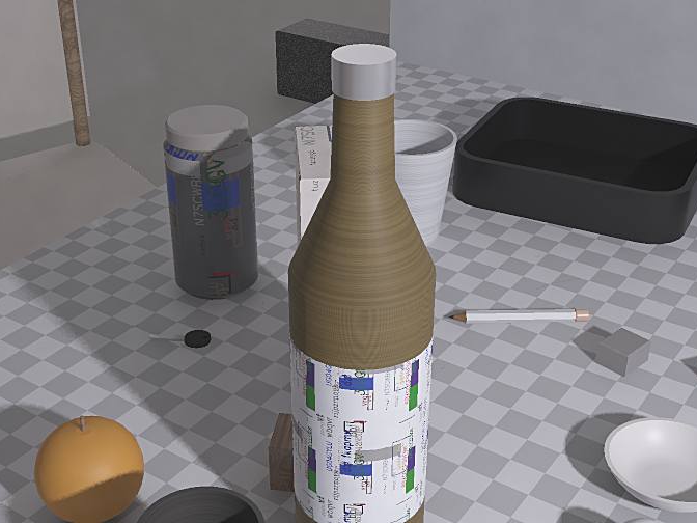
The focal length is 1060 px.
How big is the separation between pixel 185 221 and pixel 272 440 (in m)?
0.24

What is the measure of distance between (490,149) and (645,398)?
41.7 centimetres

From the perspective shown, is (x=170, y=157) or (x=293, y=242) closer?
(x=170, y=157)

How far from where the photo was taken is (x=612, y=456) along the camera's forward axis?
681 millimetres

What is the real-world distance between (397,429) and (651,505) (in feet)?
0.64

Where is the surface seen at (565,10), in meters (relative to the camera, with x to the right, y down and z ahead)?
(0.249, -0.287, 1.229)

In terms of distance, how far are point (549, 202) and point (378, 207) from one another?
0.50m

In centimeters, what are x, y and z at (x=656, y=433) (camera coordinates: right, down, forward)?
(20.1, 11.2, 70.4)

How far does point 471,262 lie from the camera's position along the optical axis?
930 millimetres

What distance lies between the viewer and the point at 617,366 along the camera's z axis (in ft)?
2.57

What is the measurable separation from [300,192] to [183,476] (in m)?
0.20

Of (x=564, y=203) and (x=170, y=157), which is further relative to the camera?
(x=564, y=203)

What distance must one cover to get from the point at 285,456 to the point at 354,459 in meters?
0.11

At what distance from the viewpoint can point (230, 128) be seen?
81.1 centimetres

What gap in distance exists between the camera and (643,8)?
117.7 centimetres

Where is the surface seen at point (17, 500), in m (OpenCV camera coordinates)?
(-0.209, 0.151, 0.665)

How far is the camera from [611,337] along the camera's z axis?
0.80 meters

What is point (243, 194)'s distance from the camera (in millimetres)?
836

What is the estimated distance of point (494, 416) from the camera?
74.3 centimetres

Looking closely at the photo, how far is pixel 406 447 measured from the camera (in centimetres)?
56.8
